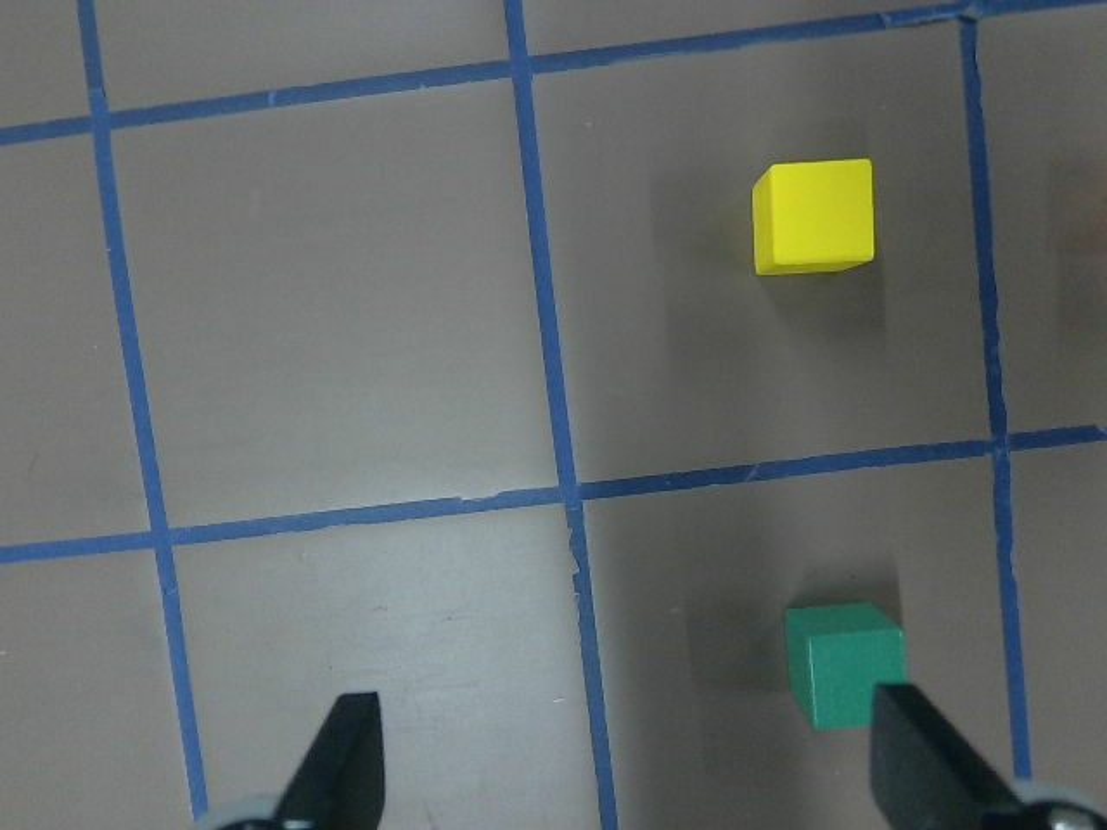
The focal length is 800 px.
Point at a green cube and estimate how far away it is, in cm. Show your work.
Pixel: (843, 647)
Opposite edges: (842, 606), (852, 725)
Size in pixels = √((852 − 842)² + (725 − 606)²) = 119 px
Physical size ≈ 6.2 cm
Distance = focal length × physical size ÷ size in pixels = 800 × 6.2 ÷ 119 = 41.7 cm
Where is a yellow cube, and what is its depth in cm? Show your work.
Pixel: (813, 206)
Opposite edges: (755, 219), (872, 214)
Size in pixels = √((872 − 755)² + (219 − 214)²) = 117 px
Physical size ≈ 5.7 cm
Distance = focal length × physical size ÷ size in pixels = 800 × 5.7 ÷ 117 = 39.0 cm
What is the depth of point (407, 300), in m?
0.452
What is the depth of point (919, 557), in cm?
45.2
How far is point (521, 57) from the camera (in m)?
0.441
